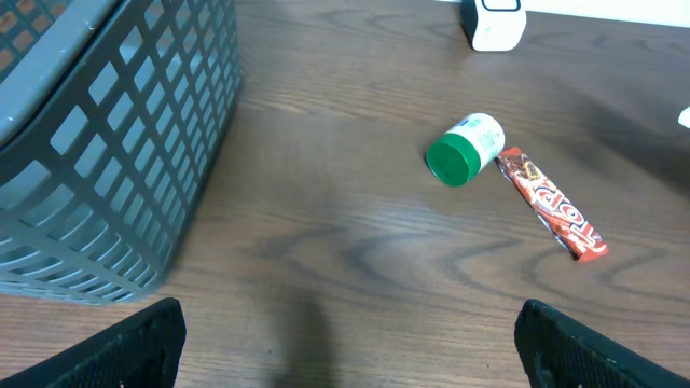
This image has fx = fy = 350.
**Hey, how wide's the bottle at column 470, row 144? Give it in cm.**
6

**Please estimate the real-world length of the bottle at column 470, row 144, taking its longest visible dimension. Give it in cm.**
10

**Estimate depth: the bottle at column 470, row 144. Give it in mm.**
420

